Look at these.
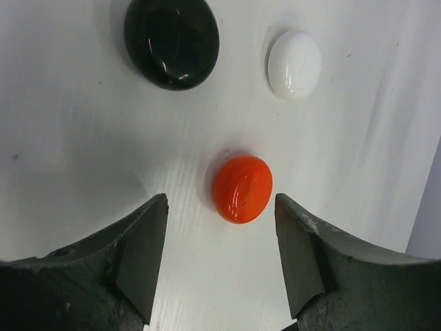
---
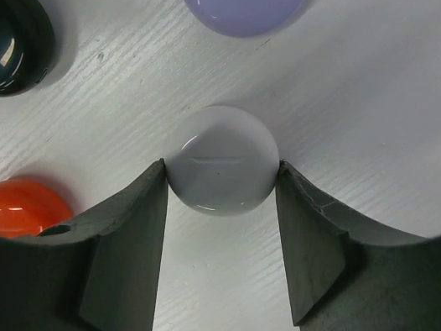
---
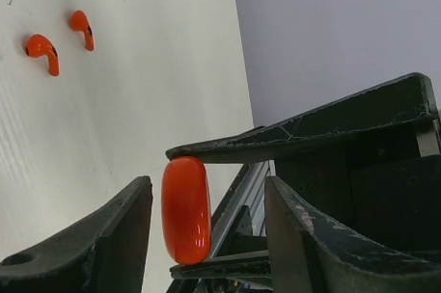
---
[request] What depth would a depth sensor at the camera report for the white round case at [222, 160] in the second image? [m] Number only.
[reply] 0.129
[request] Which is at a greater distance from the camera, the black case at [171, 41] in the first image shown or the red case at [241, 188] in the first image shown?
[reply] red case
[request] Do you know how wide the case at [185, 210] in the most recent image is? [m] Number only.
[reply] 0.021
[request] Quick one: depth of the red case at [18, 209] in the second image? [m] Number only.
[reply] 0.148
